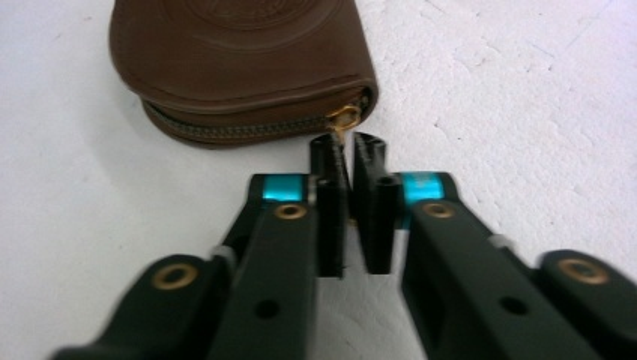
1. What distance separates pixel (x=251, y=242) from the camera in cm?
6.3
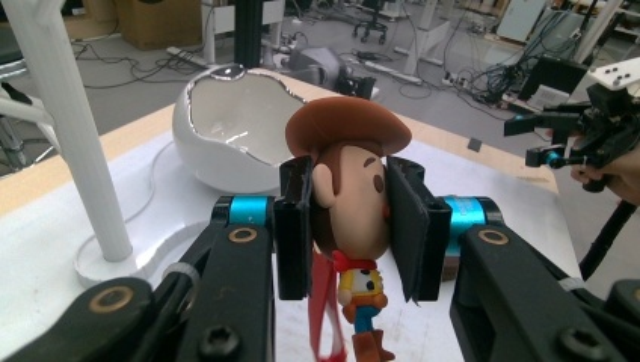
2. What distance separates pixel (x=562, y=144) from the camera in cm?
43.1
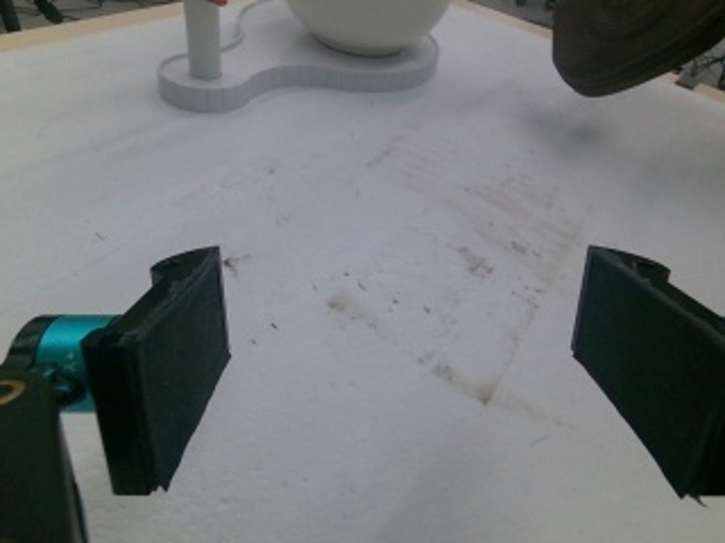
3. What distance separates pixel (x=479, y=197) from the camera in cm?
28.6
